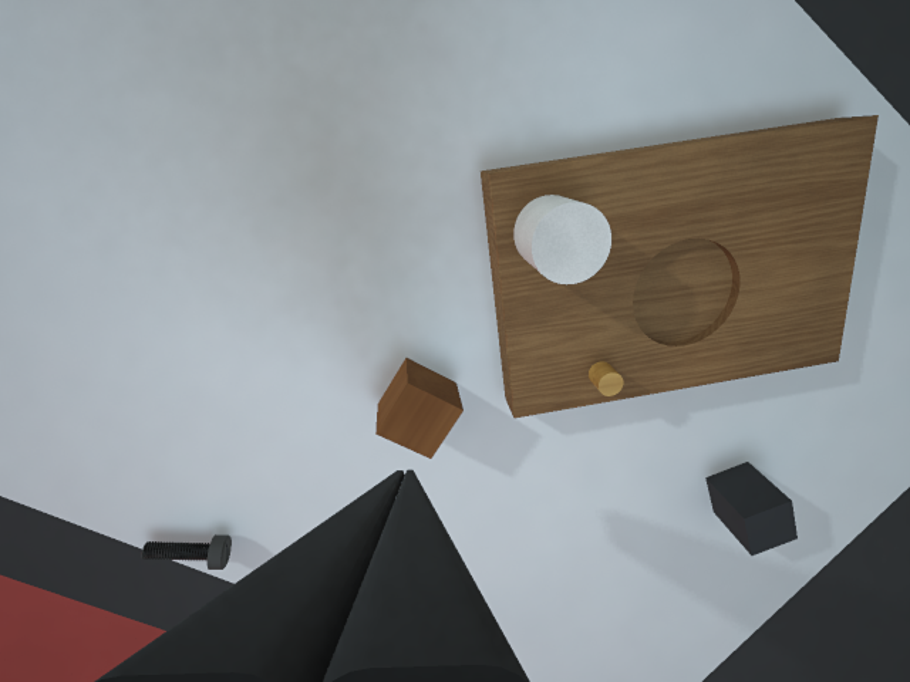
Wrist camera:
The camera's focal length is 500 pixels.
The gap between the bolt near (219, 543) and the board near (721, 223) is 146 mm.
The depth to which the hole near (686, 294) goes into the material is 5 mm.
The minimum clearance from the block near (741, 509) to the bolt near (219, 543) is 241 mm.
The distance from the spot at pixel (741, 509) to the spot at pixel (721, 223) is 137 mm.
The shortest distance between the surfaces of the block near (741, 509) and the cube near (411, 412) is 145 mm.
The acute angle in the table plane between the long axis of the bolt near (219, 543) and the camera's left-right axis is 8°.
